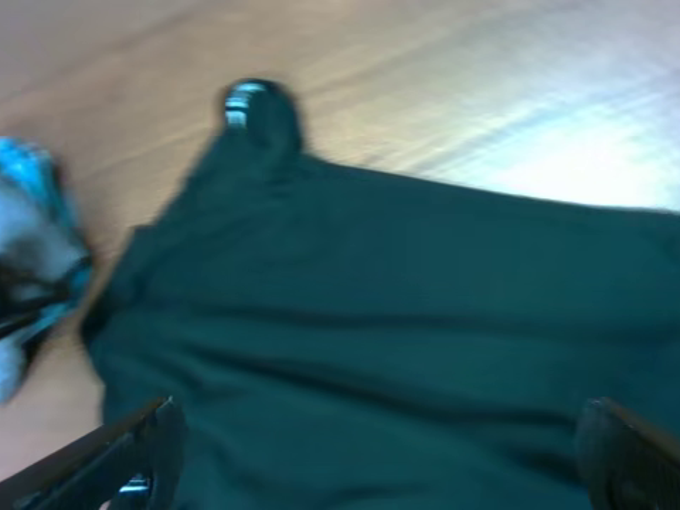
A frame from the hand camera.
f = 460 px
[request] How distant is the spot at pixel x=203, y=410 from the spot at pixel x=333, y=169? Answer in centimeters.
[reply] around 29.1 cm
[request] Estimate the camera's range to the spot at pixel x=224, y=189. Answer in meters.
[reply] around 0.529 m
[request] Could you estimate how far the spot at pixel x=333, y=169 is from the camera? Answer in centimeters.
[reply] around 46.9 cm
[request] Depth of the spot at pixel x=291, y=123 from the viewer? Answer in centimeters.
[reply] around 49.9 cm
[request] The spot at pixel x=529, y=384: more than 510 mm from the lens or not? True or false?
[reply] false
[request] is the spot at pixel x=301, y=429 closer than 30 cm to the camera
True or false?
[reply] false
